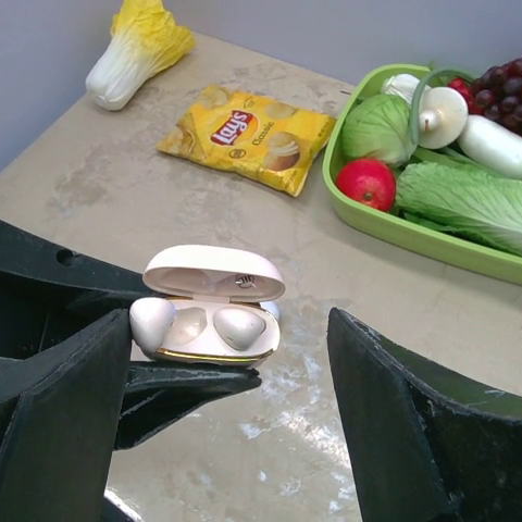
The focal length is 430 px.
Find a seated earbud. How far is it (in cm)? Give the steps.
Pixel: (240, 326)
Opposite edges: (219, 310), (255, 340)
Span in the image = √((255 − 219)² + (340 − 310)²) = 47 px
Real span ≈ 1.7 cm
Depth = focal length × real span ÷ span in the image = 430 × 1.7 ÷ 47 = 15.6 cm
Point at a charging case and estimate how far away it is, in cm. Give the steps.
Pixel: (199, 276)
Opposite edges: (208, 361), (216, 247)
Span in the image = √((216 − 208)² + (361 − 247)²) = 114 px
Real span ≈ 4.2 cm
Depth = focal length × real span ÷ span in the image = 430 × 4.2 ÷ 114 = 15.8 cm
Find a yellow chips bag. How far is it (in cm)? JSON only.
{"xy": [255, 136], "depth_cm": 64.0}
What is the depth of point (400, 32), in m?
0.609
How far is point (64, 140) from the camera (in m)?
0.707
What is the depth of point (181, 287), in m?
0.165
